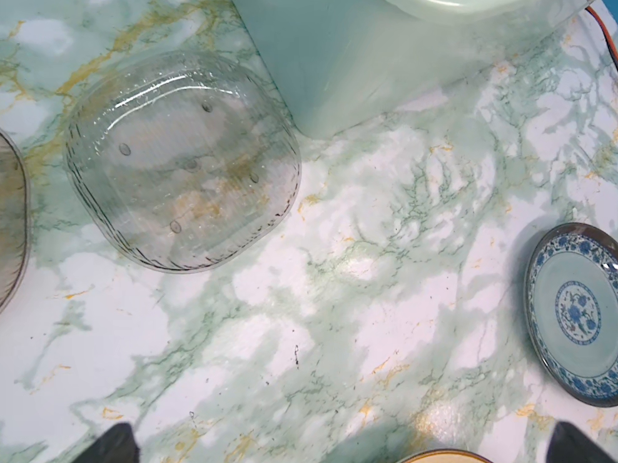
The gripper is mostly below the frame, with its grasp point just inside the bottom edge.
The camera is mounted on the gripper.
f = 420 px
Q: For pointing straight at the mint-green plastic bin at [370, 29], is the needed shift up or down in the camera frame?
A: Up.
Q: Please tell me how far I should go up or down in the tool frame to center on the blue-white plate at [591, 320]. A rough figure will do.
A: Down 180 mm.
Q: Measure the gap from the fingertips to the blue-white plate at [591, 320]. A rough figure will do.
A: Around 391 mm.
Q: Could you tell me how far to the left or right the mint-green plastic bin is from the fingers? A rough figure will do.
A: Right 19 mm.
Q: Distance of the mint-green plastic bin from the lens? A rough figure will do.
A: Around 213 mm.
